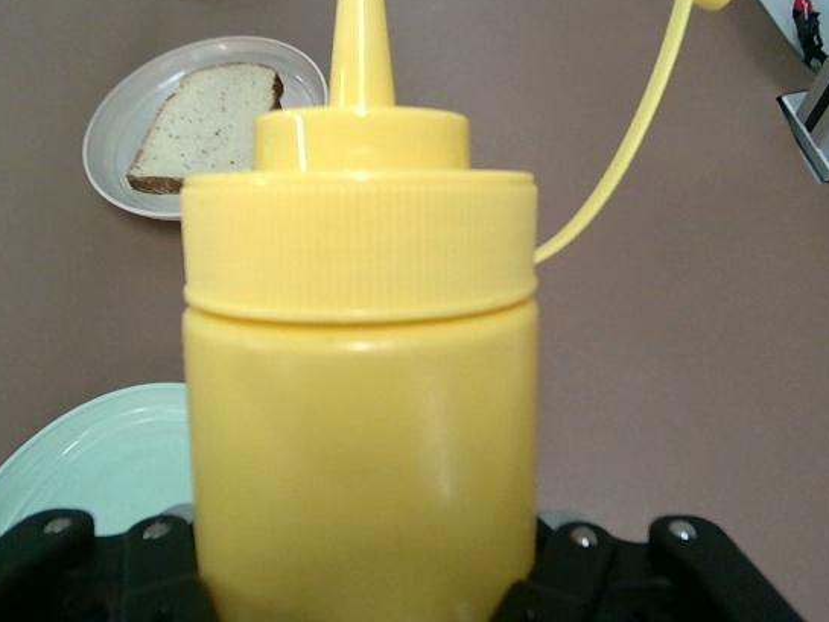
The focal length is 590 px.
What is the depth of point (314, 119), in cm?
8.4
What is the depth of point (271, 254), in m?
0.080
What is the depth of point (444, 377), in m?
0.083
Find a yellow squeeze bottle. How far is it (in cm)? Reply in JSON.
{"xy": [359, 321], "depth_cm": 8.0}
